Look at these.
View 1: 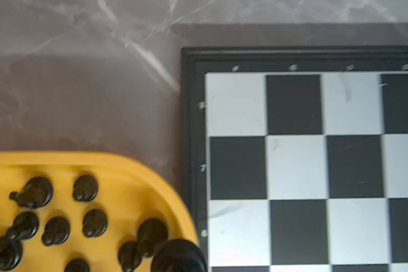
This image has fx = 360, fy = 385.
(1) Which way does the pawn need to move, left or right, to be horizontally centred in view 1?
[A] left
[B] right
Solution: [B]
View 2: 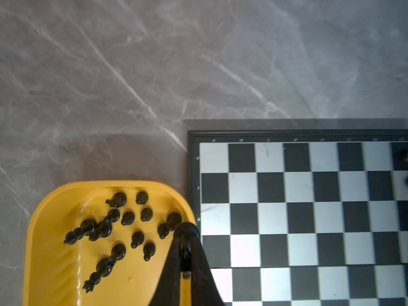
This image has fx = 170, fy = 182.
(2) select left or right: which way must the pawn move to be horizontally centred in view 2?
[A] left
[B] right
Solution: [B]
